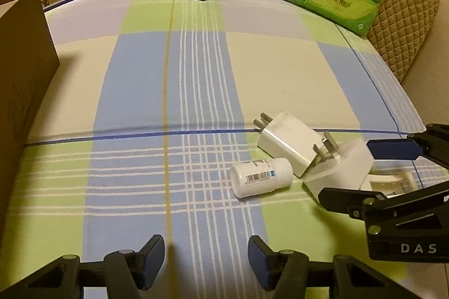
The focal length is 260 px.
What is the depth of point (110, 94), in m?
0.249
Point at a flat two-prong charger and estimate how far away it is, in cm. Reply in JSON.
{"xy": [289, 141], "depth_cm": 21.2}
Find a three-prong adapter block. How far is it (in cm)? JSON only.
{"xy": [351, 162], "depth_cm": 17.9}
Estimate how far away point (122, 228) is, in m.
0.191
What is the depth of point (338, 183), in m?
0.179
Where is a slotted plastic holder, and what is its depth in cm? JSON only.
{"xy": [392, 181], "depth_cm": 20.1}
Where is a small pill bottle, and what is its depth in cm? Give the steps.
Position in the image: (260, 179)
Edge pixels: (230, 182), (292, 169)
Apparent span = √((292 − 230)² + (182 − 169)²) = 63 px
True span ≈ 5.1 cm
Depth = focal length × true span / apparent span = 260 × 5.1 / 63 = 21.0 cm
